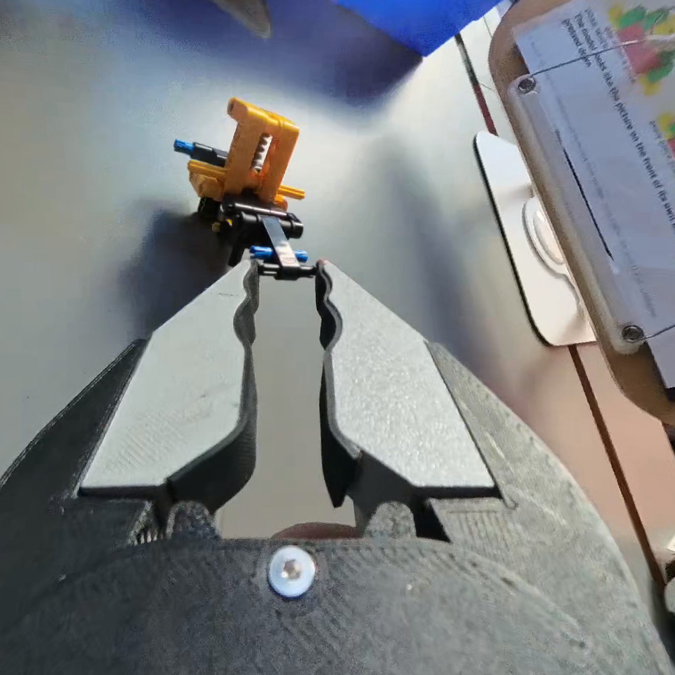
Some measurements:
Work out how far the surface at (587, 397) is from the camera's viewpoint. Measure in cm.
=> 40.6 centimeters
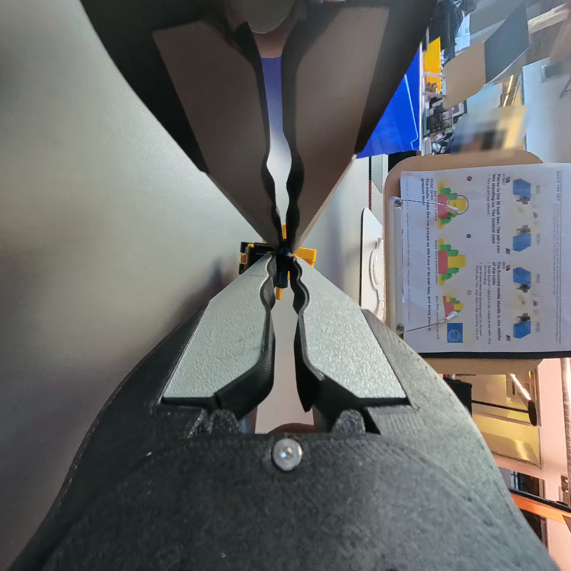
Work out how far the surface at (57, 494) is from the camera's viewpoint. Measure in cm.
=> 10.8 centimeters
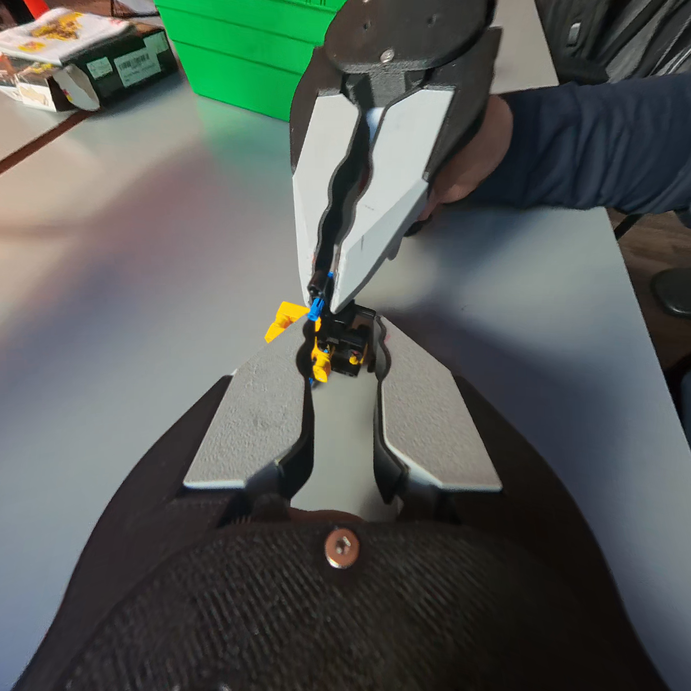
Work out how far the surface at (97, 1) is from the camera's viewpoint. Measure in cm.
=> 269.4 centimeters
